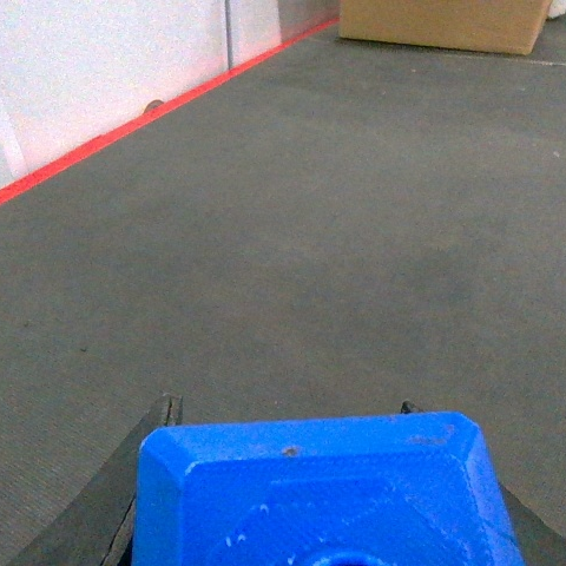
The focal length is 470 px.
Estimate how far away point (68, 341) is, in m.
0.41
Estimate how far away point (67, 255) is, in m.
0.52
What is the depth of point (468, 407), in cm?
34.4
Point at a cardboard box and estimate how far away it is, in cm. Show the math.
Position in the image: (519, 28)
Edge pixels: (340, 27), (541, 27)
Size in pixels = 541 − 340 = 201 px
Actual size ≈ 45.4 cm
Distance from the camera = focal length × actual size / size in pixels = 470 × 45.4 / 201 = 106.2 cm
